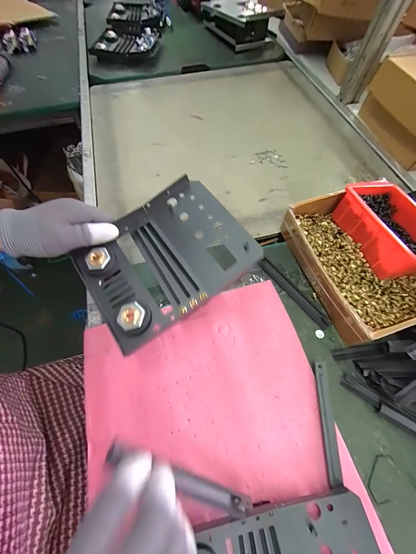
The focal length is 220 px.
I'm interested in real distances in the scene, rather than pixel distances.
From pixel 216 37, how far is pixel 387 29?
53.2cm

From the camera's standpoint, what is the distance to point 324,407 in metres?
0.265

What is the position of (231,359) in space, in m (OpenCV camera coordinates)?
(0.031, 0.109, 0.293)

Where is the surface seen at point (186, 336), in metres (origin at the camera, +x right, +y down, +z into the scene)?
(-0.029, 0.082, 0.305)

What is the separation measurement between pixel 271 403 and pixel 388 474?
137 millimetres

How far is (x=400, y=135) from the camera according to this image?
1.541 ft

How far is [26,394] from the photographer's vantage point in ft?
0.970

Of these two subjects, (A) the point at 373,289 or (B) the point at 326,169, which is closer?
(A) the point at 373,289

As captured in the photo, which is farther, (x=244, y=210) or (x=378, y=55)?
(x=378, y=55)

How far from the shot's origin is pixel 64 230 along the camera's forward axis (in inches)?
9.93

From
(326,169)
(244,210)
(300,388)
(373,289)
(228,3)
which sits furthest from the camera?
(228,3)

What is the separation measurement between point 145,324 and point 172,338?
0.249 feet

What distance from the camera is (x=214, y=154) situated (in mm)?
532

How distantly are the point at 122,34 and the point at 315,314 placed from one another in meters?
0.950

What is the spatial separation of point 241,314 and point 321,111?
60.8 centimetres

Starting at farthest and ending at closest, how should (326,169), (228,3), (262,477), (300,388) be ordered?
(228,3), (326,169), (300,388), (262,477)

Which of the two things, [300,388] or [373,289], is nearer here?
[300,388]

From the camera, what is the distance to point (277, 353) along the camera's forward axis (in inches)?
11.51

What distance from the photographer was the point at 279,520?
8.52 inches

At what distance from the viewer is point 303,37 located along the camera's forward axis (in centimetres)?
65.8

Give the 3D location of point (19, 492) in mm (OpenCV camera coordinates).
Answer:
(-169, 193, 201)

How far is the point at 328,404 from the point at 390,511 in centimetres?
10.7

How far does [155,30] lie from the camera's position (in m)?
0.650
